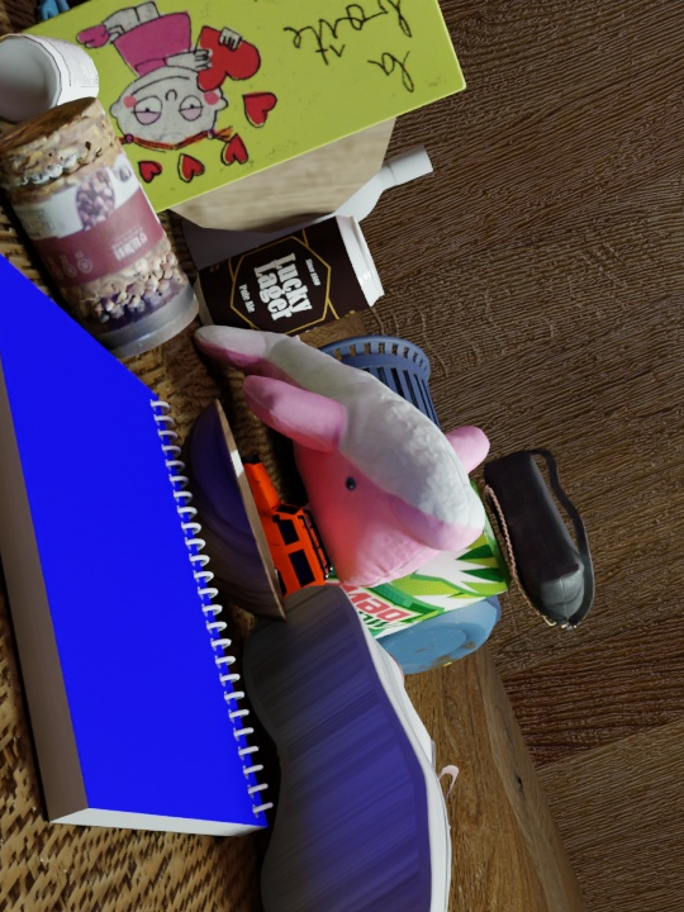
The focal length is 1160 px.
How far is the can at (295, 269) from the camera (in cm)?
85.7
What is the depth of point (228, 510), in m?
0.577
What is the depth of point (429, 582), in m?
0.757
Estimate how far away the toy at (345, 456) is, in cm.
75.5
